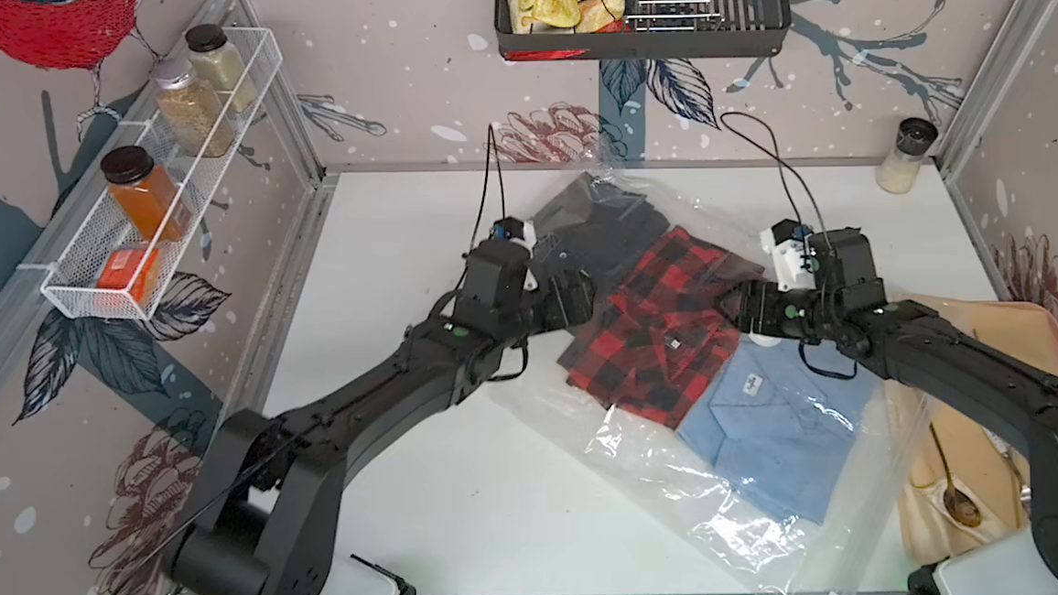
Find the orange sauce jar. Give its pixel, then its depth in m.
(140, 188), 0.670 m
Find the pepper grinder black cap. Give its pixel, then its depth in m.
(914, 137), 1.116 m
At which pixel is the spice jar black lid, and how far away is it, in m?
(203, 38), 0.817 m
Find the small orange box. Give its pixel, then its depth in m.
(123, 271), 0.682 m
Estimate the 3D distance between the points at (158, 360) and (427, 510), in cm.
39.8
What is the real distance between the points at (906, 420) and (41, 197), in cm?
106.5
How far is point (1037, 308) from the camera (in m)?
1.028
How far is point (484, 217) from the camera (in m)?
0.700
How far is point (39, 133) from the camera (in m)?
0.697
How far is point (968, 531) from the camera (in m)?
0.809
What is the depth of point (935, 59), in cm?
114.4
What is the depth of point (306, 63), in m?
1.120
